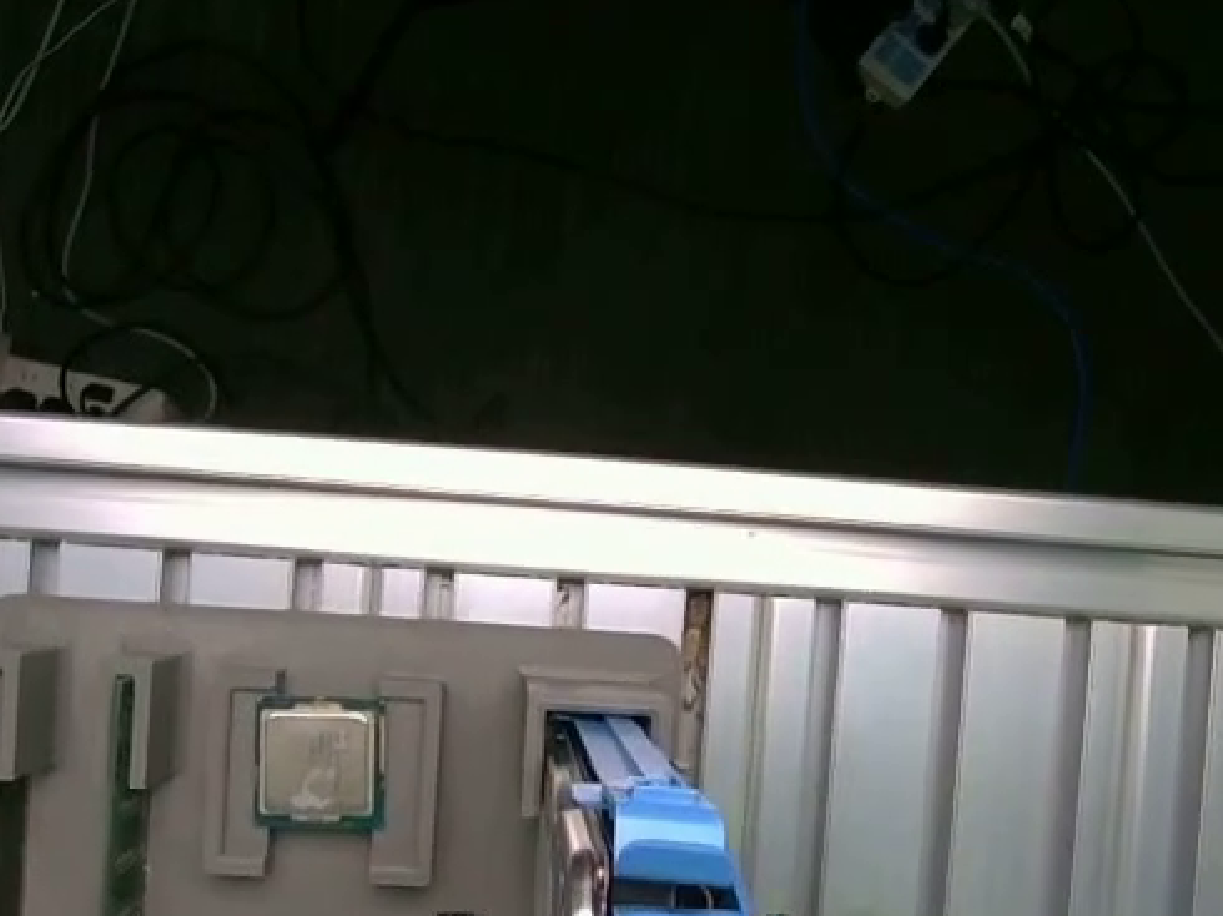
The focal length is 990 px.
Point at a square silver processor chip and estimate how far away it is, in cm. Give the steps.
Position in the image: (318, 742)
Endpoints: (317, 821), (321, 699)
Size in pixels = sqrt((321 - 317)**2 + (821 - 699)**2) = 122 px
True size ~ 3.5 cm
Distance = focal length * true size / size in pixels = 990 * 3.5 / 122 = 28.4 cm
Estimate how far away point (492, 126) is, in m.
1.125
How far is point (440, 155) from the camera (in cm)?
112.4
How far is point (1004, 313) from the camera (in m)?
1.160
